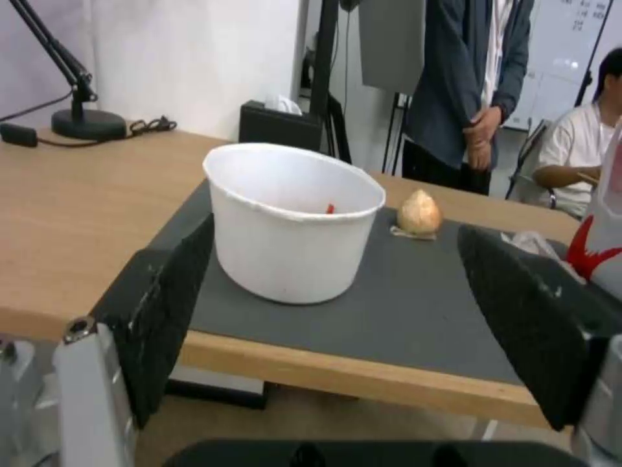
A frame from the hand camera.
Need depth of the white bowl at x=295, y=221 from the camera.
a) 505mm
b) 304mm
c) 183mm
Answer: b)
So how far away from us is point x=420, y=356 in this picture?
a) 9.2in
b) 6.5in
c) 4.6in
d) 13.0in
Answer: d)
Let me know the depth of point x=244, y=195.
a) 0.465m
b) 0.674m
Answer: a)
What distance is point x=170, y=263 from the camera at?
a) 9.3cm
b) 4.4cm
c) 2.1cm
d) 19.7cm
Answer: a)
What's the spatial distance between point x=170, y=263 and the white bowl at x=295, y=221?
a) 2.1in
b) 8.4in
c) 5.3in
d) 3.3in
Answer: b)
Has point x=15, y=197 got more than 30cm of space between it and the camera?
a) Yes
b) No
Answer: a)
